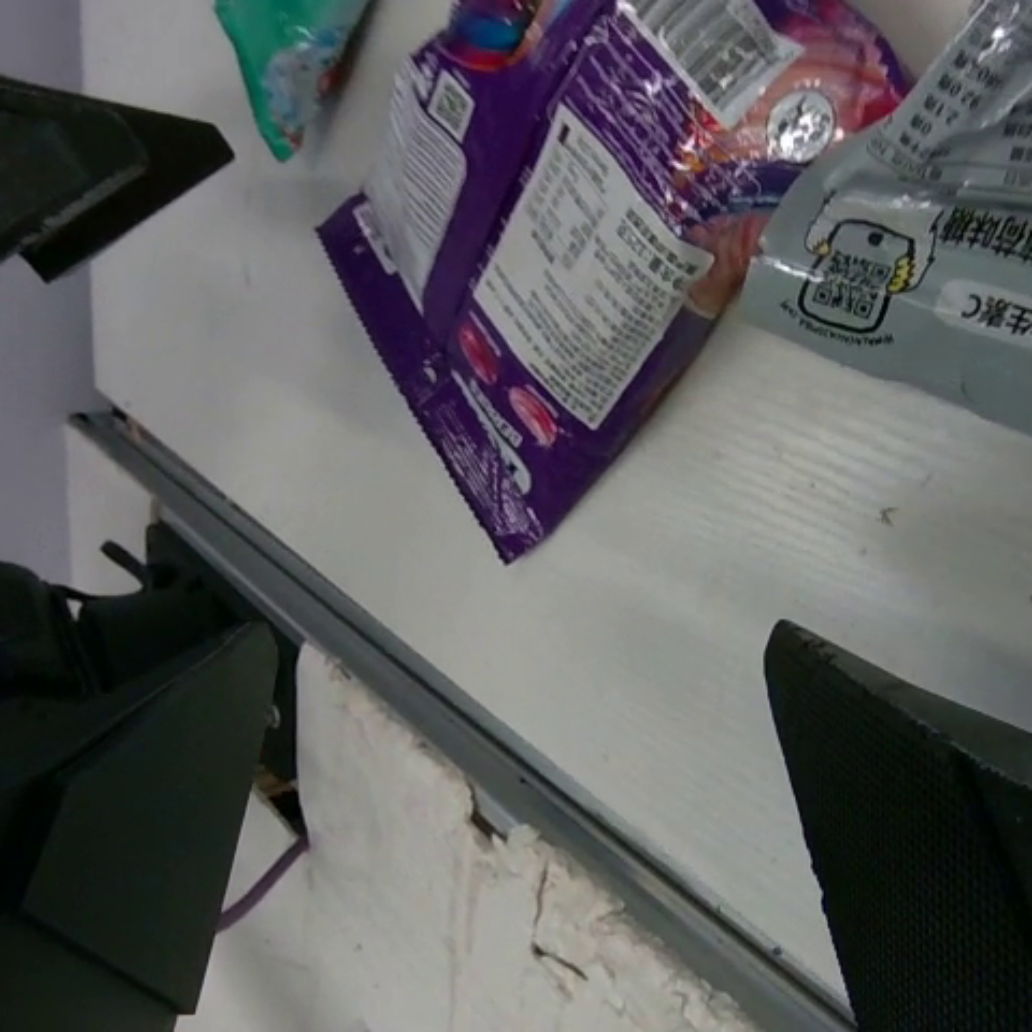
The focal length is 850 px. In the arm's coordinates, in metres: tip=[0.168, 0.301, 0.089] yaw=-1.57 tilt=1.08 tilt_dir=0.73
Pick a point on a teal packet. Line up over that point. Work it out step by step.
Teal packet: pixel (287, 41)
Spot straight below the gripper: (778, 571)
Offset right in the picture ≈ -0.184 m
Offset up in the picture ≈ 0.162 m
Picture right, in the arm's axes = (cos(yaw), sin(yaw)) = (cos(-1.57), sin(-1.57)) = (0.001, -1.000)
Picture up, in the arm's axes = (-sin(yaw), cos(yaw)) = (1.000, 0.001)
Move = offset right × picture right + offset up × picture up = -0.184 × (0.001, -1.000) + 0.162 × (1.000, 0.001) = (0.162, 0.184) m
Goal = tip + move = (0.168, 0.301) + (0.162, 0.184) = (0.330, 0.485) m
Distance to move = √(0.162² + 0.184²) = 0.245 m
Lined up already (within 0.02 m)? 0.245 ≥ 0.02, so no
